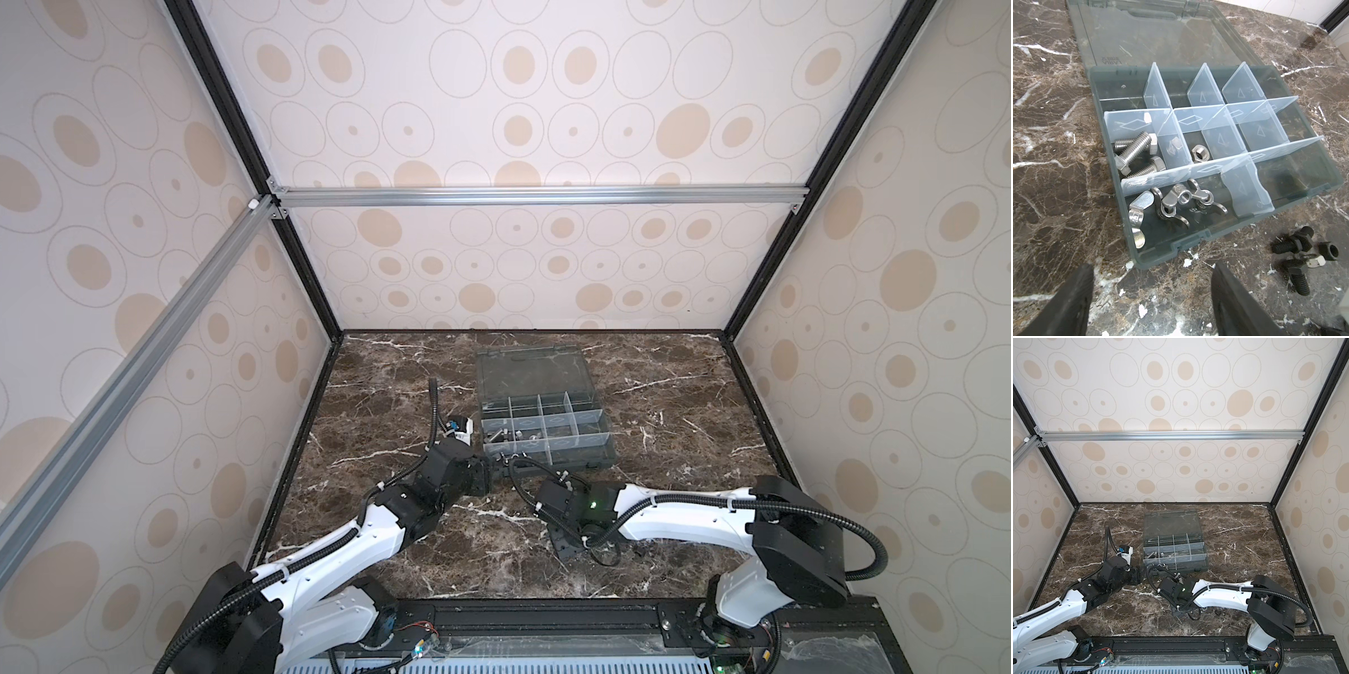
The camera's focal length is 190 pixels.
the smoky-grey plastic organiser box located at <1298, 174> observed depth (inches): 13
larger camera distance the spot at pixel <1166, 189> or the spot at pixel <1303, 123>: spot at pixel <1303, 123>
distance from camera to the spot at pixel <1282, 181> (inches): 13
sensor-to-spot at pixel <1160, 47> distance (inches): 13
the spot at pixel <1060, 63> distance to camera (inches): 9
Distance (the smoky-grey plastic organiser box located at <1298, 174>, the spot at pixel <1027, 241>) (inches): 15
